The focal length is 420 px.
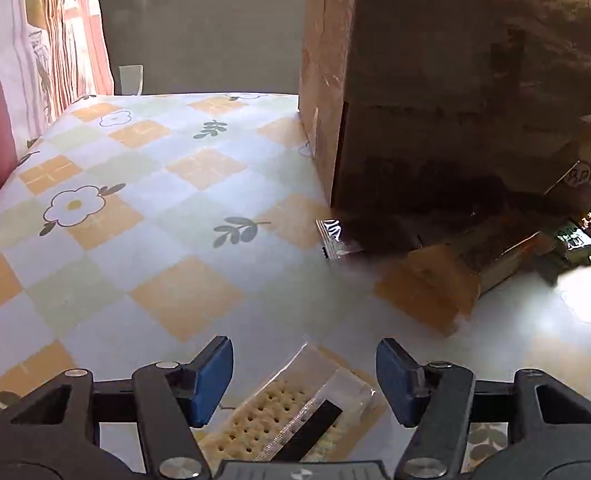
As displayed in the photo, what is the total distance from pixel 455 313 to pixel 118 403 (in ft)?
0.742

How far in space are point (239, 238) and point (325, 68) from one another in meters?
0.149

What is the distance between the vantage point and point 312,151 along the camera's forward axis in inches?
15.19

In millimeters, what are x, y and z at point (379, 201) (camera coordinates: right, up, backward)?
(66, 31, -324)

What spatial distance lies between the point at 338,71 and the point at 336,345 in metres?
0.182

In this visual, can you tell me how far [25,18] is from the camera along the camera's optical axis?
14.97 inches

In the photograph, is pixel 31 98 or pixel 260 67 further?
pixel 260 67

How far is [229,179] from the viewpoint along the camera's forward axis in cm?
35.5

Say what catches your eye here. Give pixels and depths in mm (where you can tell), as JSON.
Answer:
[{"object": "clear cracker packet", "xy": [288, 412]}, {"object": "tall cardboard box", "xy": [473, 76], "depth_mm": 252}, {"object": "dark clear wrapper", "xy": [340, 238]}, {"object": "green pack", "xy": [569, 241], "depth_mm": 298}, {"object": "long orange-tan pack", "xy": [467, 268], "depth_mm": 252}]

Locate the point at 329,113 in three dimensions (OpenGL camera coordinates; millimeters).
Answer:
(26, 98, -311)

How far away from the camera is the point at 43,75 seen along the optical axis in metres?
0.457

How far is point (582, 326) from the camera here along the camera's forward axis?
0.825 feet

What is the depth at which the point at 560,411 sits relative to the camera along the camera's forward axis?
0.239ft

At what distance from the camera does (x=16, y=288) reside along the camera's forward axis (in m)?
0.243

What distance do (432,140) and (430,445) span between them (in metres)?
0.262

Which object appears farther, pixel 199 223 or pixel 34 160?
pixel 34 160

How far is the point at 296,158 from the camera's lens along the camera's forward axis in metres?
0.391

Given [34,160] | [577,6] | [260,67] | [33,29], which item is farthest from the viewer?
[260,67]
